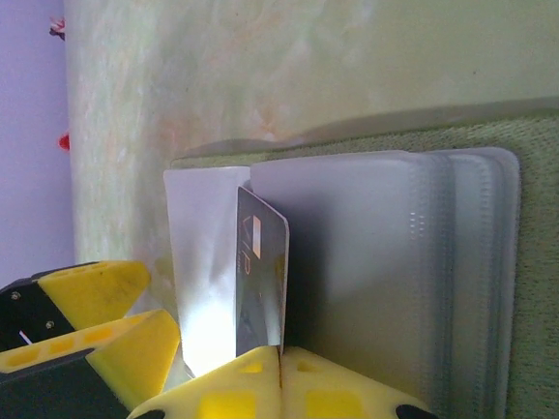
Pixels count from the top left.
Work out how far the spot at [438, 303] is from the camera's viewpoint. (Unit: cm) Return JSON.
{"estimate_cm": 7.1}
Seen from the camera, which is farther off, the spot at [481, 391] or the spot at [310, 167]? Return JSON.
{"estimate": "spot at [310, 167]"}
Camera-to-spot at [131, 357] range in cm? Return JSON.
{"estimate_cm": 13.1}
